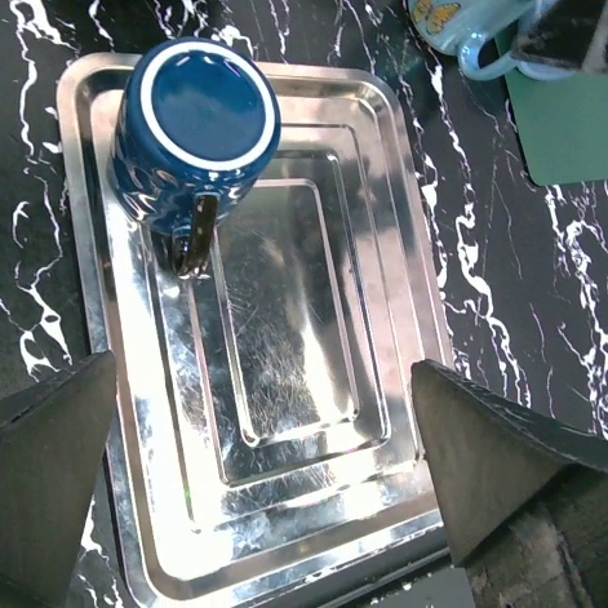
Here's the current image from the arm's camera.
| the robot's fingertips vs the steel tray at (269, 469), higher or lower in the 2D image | Higher. |
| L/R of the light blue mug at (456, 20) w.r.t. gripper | Right. |
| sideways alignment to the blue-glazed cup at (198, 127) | 1.4 in left. |
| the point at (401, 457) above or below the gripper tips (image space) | Below. |
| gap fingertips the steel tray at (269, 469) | 7.8 in. |
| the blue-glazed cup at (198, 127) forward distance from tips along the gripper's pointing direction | 5.8 in. |
